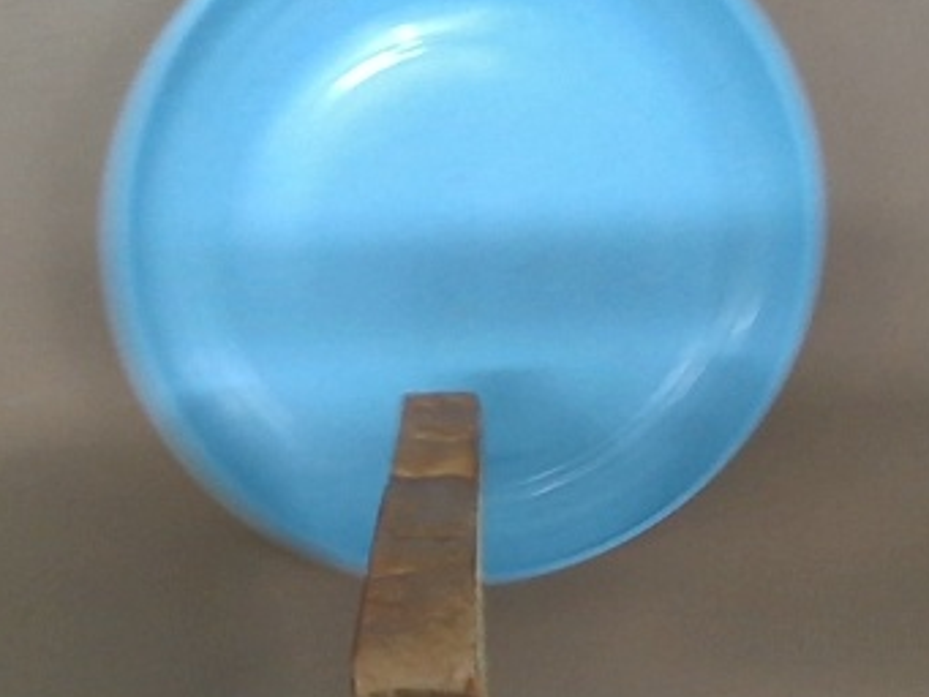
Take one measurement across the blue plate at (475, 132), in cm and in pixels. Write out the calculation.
True size: about 20.4 cm
Opposite edges: (108, 192), (817, 248)
Size in the image = sqrt((817 - 108)^2 + (248 - 192)^2) = 711 px
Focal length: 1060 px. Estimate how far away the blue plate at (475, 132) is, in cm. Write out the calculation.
Distance = focal length * true size / size in the image = 1060 * 20.4 / 711 = 30.4 cm
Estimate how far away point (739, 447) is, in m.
0.356
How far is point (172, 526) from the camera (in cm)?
33.7
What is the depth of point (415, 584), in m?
0.162
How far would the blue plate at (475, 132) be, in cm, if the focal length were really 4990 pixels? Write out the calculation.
Distance = focal length * true size / size in the image = 4990 * 20.4 / 711 = 143.2 cm
